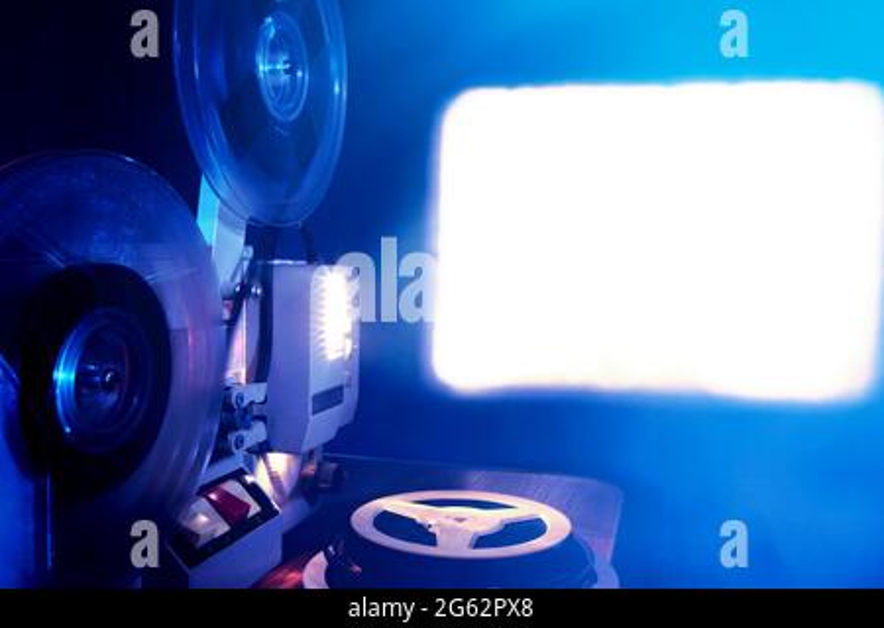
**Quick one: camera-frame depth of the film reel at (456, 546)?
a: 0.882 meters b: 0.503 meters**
b

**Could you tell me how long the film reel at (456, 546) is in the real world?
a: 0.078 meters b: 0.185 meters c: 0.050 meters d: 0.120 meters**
d

